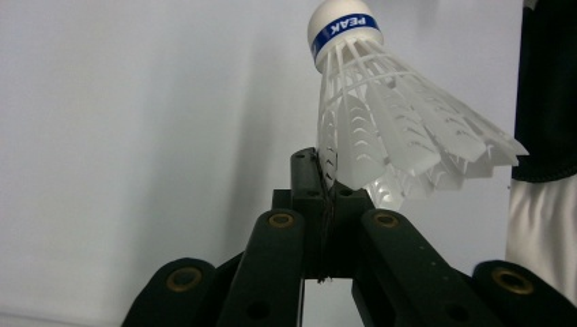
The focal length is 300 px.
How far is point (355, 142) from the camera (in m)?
0.086
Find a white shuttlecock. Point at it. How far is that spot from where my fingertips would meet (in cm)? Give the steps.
Where the fingertips would meet: pixel (313, 183), depth ≈ 11.4 cm
White shuttlecock: pixel (407, 142), depth ≈ 7.9 cm
Forward = object depth − fingertip depth = 7.9 − 11.4 = -3.5 cm
Right of the fingertips ≈ 2.2 cm
Down from the fingertips ≈ -1.3 cm
Distance = √(forward² + right² + down²) = √((-3.5)² + 2.2² + (-1.3)²) = 4.3 cm
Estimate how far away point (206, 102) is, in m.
0.237
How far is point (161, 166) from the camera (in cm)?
23.2
